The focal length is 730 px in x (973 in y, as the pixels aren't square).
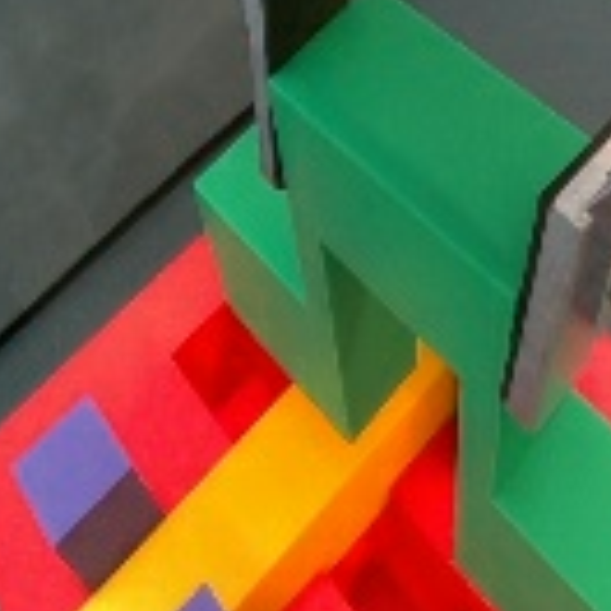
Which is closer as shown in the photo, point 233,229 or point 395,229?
point 395,229

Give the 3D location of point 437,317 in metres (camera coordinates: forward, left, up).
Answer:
(0.145, -0.027, -0.002)

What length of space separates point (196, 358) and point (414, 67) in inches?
7.86

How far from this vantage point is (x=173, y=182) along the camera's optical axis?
1.471 ft

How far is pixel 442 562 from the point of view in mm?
263

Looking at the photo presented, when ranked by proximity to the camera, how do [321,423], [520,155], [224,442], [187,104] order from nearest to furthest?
[520,155] → [321,423] → [224,442] → [187,104]

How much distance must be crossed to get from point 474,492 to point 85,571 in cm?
13.5

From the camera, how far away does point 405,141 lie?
0.141 meters

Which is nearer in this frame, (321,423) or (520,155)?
(520,155)

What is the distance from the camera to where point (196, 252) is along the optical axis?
0.343m

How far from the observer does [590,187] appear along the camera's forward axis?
107 mm

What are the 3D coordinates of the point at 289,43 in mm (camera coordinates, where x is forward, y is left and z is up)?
(157, 3, 41)

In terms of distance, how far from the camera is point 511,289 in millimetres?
121

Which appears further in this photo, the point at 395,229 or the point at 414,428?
the point at 414,428

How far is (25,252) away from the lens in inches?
16.25

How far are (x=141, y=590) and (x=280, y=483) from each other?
53mm

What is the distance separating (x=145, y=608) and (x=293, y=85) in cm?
14.5

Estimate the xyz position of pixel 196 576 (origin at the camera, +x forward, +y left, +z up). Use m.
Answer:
(0.237, 0.035, -0.067)

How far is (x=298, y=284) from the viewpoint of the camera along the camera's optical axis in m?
0.206

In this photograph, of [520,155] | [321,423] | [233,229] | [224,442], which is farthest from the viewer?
[224,442]

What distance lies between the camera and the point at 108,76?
42.7 cm

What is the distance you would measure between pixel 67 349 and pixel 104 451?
181 millimetres
